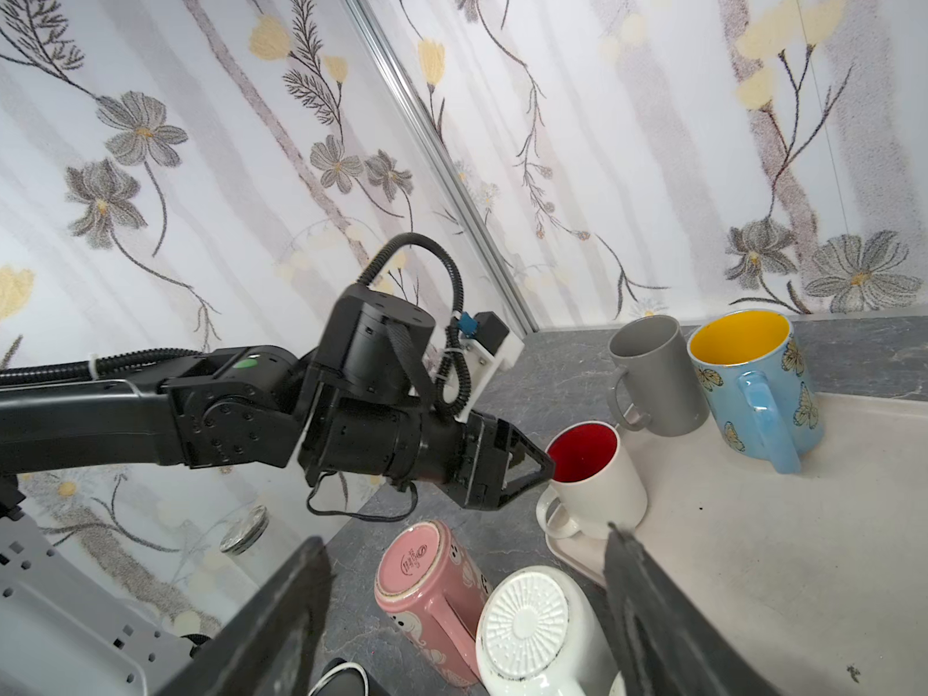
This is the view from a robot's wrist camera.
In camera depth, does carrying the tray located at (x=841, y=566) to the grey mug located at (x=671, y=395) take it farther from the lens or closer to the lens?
farther

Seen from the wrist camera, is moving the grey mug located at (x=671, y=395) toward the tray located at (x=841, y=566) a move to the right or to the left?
right

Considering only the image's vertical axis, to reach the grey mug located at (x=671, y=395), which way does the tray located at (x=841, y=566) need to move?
up

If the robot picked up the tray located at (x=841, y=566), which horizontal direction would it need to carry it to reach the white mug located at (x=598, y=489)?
left

